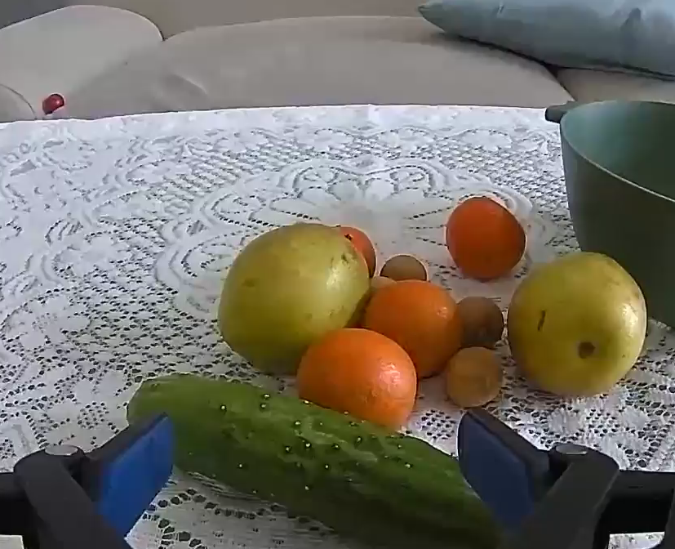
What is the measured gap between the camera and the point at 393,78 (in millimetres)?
730

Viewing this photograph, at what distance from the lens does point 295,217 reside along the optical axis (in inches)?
16.14

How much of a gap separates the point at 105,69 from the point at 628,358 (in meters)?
0.99

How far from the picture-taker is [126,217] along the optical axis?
421mm

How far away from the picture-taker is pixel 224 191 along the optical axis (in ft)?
1.49

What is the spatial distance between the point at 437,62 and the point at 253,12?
0.64m

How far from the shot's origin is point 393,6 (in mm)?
1228

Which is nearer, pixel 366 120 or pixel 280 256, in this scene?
pixel 280 256

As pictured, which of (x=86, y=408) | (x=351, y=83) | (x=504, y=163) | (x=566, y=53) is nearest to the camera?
(x=86, y=408)

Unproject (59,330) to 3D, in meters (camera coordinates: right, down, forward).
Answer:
(-0.152, 0.031, 0.308)

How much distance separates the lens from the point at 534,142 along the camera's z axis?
0.53 m

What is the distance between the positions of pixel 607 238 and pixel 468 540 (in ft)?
0.57

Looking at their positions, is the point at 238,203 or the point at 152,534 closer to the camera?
the point at 152,534

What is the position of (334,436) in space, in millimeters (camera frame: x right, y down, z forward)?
(-1, 53, 194)

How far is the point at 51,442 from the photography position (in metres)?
0.24

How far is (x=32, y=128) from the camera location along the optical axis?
63.8 cm

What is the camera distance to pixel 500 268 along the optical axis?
12.77 inches

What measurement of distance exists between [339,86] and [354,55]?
116 mm

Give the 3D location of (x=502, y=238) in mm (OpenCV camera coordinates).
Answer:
(89, -19, 319)

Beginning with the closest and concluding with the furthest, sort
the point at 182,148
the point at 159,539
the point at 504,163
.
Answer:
the point at 159,539, the point at 504,163, the point at 182,148

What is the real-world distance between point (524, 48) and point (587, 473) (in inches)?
33.62

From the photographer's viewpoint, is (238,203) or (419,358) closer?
(419,358)

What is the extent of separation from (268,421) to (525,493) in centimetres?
11.5
